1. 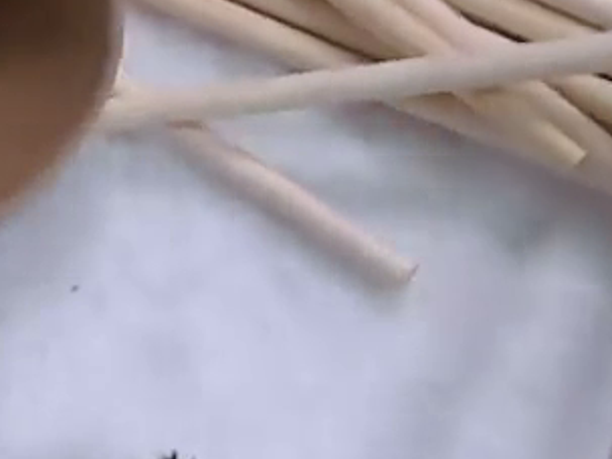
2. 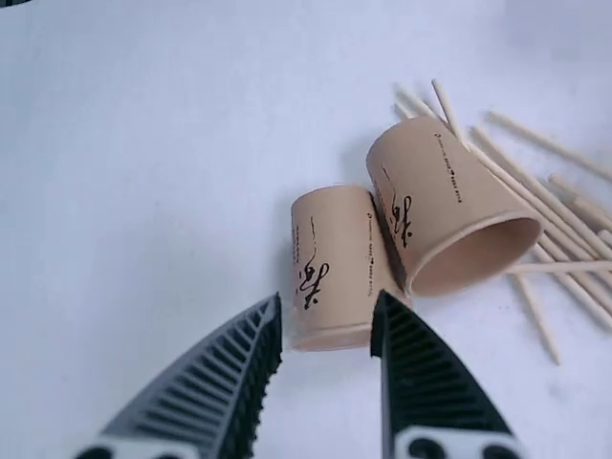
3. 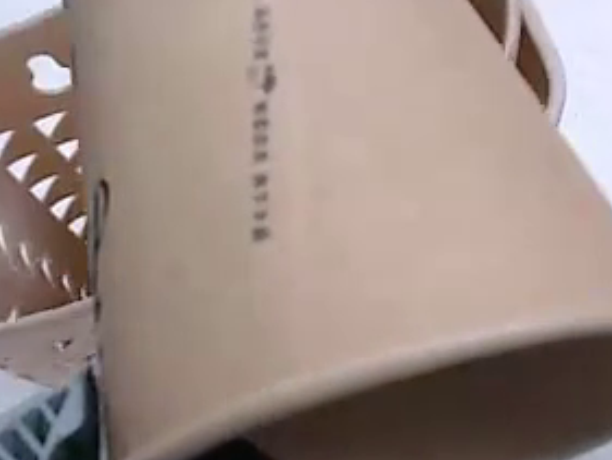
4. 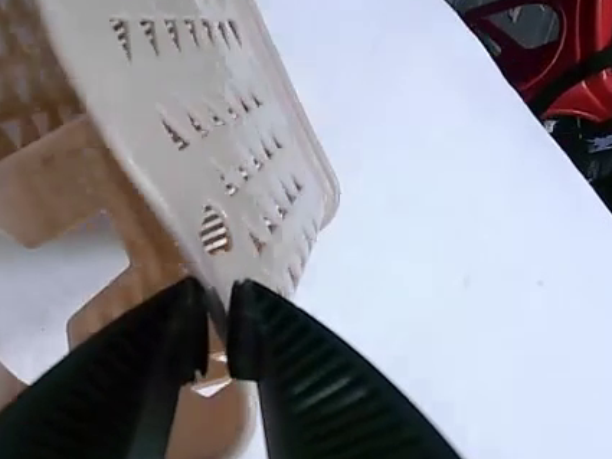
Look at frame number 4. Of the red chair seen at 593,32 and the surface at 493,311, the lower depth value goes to the surface at 493,311.
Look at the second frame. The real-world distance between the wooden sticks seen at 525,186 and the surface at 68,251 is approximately 13.8 in.
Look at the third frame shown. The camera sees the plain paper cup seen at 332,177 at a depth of 4.3 in.
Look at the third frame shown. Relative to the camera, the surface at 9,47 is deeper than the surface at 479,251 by 5.0 in.
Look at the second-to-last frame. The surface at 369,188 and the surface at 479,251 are 0.5 in apart.
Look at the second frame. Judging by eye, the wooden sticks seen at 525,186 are 10.2 in from the camera.
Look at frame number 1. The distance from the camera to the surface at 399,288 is 5.9 in.
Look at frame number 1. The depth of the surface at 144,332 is 6.0 in.
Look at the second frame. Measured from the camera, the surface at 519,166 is 10.3 in away.
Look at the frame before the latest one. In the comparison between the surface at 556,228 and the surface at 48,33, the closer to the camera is the surface at 556,228.
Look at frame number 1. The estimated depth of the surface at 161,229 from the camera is 6.1 in.
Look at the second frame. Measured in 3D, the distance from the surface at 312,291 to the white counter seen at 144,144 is 8.9 in.
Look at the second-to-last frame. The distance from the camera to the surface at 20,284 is 10.8 in.
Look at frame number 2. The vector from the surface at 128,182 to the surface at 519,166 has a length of 11.5 in.
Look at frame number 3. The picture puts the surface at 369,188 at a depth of 4.3 in.
